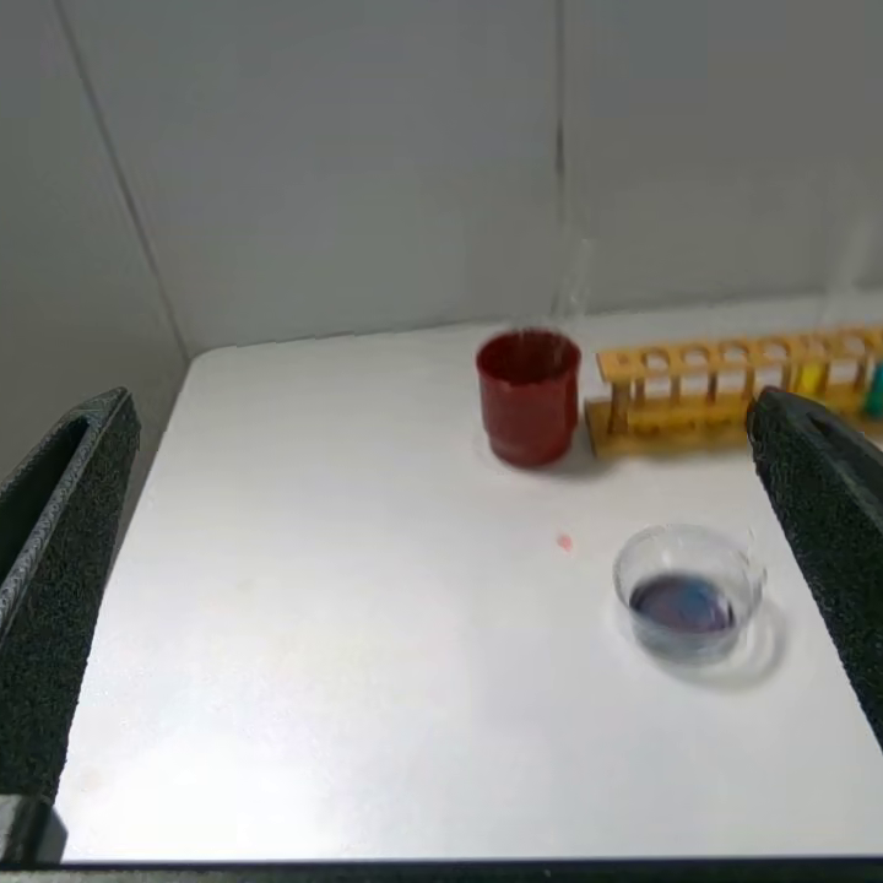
What's the distance to the dark red cup seen at (x=526, y=359) from the camera position?
a) 65 centimetres
b) 119 centimetres
a)
Give your best guess for how wide the dark red cup seen at (x=526, y=359) is.
a) 12 centimetres
b) 7 centimetres
c) 5 centimetres
b)
Give me the longest visible dimension of the dark red cup seen at (x=526, y=359).
a) 7 centimetres
b) 11 centimetres
c) 19 centimetres
b)
